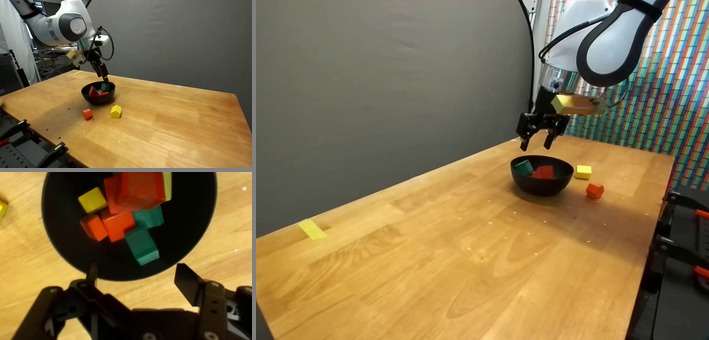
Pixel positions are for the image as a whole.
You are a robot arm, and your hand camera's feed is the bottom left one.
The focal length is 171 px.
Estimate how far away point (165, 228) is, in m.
0.229
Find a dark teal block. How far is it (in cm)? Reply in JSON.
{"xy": [150, 217], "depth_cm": 20.9}
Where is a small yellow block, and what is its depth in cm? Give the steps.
Position in the image: (92, 200)
Endpoints: (87, 192), (98, 210)
Size in the image = √((98 - 87)² + (210 - 192)²) = 21 px
Actual size ≈ 2.5 cm
Depth = focal length × actual size / size in the image = 171 × 2.5 / 21 = 20.4 cm
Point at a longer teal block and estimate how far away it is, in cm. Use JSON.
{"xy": [141, 244], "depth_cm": 20.4}
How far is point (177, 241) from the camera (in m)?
0.213
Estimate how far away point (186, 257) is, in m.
0.291
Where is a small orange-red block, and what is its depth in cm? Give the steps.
Position in the image: (95, 228)
Endpoints: (87, 216), (101, 240)
Size in the image = √((101 - 87)² + (240 - 216)²) = 28 px
Actual size ≈ 3.5 cm
Depth = focal length × actual size / size in the image = 171 × 3.5 / 28 = 21.4 cm
